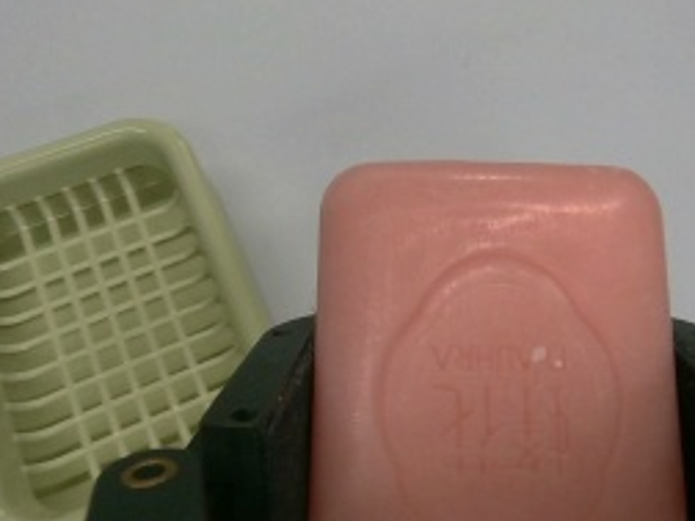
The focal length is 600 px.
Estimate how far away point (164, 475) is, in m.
0.07
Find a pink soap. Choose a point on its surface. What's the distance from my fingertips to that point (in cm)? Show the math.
Where the fingertips would meet: pixel (473, 365), depth: about 11.4 cm
Pink soap: pixel (497, 519), depth: about 7.6 cm
Ahead = object depth - fingertip depth = 7.6 - 11.4 = -3.8 cm
Right of the fingertips: about 0.0 cm
Down from the fingertips: about 1.7 cm
Straight-line distance = sqrt(ahead^2 + right^2 + down^2) = sqrt((-3.8)^2 + 0.0^2 + 1.7^2) = 4.2 cm
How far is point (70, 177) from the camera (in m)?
0.19
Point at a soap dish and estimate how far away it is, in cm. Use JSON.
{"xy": [95, 312], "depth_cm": 18.7}
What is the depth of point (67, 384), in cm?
17.7
